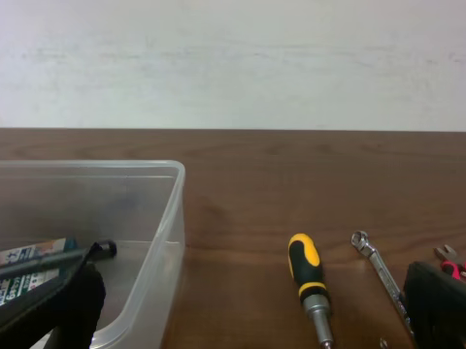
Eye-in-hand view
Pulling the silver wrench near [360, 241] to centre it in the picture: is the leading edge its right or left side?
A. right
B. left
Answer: B
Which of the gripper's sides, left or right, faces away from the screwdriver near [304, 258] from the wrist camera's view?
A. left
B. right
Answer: A
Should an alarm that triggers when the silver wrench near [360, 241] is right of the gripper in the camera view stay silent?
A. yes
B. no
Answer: B
